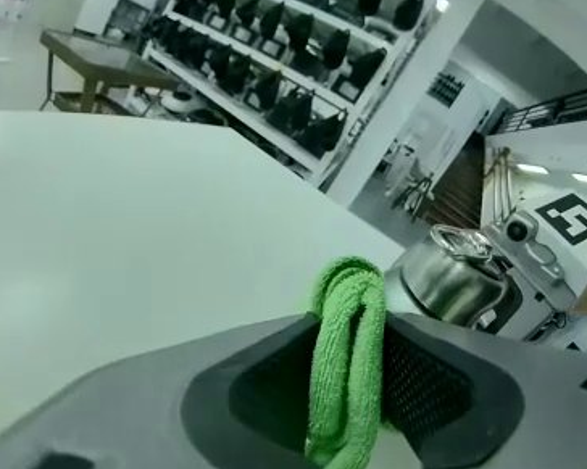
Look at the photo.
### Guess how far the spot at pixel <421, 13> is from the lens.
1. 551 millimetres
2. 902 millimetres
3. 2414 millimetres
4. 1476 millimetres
2. 902 millimetres

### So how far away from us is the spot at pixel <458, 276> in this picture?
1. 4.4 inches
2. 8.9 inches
1. 4.4 inches

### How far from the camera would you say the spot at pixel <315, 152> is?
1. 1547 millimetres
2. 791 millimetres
1. 1547 millimetres

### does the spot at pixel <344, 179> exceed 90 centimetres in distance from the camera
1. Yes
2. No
1. Yes

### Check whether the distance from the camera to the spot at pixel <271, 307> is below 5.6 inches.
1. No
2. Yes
1. No

